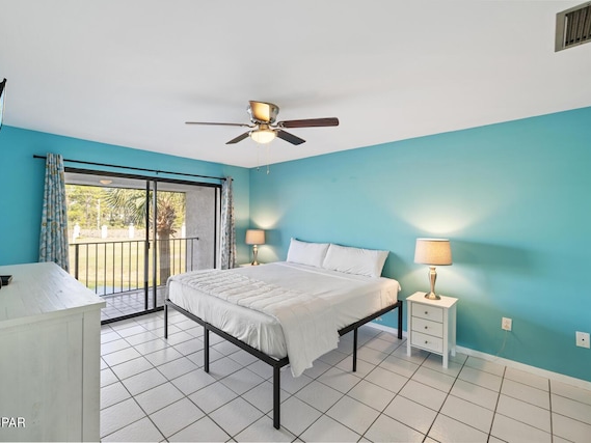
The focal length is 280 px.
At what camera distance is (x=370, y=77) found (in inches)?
81.5

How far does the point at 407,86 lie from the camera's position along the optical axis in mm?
2220

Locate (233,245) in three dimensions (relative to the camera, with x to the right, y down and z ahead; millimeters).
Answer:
(-1171, 445, 5149)

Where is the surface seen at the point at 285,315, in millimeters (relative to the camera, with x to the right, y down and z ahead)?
(-84, 720, 2129)

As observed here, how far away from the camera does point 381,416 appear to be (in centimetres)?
215

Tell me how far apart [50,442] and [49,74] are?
227 cm

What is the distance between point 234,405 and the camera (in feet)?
7.24

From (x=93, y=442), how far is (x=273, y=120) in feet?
7.66

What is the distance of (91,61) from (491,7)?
235cm

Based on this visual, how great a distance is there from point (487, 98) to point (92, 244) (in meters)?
5.48

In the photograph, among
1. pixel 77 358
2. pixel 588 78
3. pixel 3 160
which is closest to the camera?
pixel 77 358

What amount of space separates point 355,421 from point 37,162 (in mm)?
4324

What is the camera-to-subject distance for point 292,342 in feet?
6.80

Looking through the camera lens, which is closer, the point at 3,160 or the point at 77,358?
the point at 77,358

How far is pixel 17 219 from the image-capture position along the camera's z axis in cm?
307

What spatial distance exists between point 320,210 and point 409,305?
201 centimetres

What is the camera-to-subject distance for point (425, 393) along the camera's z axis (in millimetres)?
2458

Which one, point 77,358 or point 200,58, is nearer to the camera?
point 77,358

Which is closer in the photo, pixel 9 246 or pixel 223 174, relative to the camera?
pixel 9 246

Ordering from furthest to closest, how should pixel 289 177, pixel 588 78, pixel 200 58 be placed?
pixel 289 177
pixel 588 78
pixel 200 58

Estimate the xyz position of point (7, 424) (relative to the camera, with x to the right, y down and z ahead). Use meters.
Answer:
(-1.09, 0.77, 1.01)

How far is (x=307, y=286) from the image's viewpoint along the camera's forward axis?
3056mm

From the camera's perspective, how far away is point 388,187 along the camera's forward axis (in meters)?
3.82
